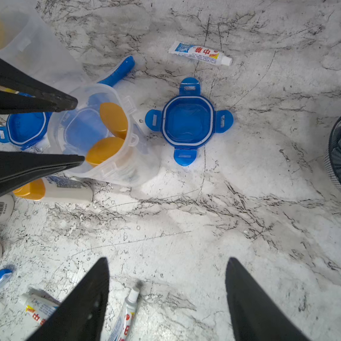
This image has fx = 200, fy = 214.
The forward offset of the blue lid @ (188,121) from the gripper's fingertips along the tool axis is 242 mm.
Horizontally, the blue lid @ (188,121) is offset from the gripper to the right.
